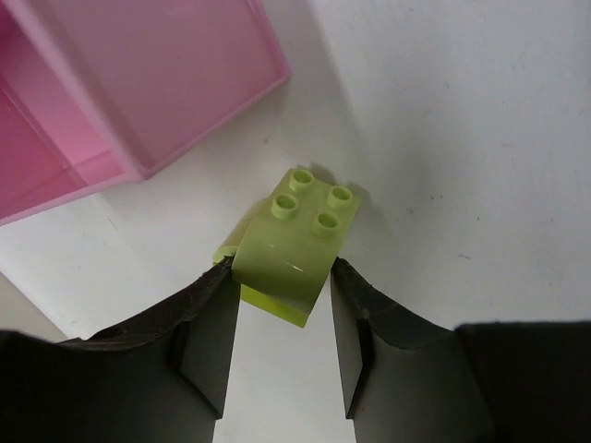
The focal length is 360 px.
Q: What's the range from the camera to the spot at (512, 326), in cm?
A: The spot at (512, 326) sits about 3.4 cm away.
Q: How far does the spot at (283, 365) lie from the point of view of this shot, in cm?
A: About 25.8 cm from the camera.
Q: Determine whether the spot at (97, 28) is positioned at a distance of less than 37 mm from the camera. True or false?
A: false
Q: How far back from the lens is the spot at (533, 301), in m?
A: 0.142 m, roughly.
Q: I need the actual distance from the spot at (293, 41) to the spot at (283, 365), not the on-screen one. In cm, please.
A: ~21.3 cm
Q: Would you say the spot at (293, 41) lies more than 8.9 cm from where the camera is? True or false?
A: true
